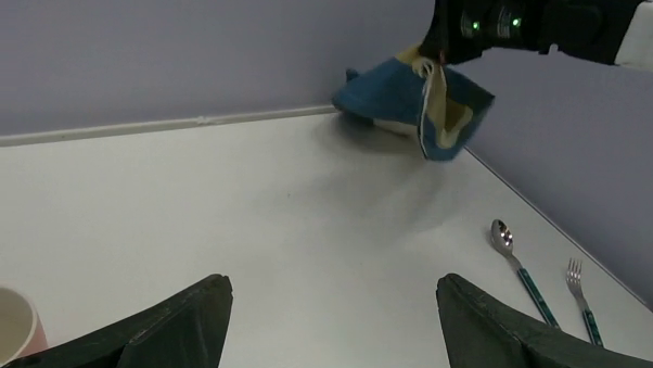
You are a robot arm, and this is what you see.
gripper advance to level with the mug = 2.9 inches.
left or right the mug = Left.
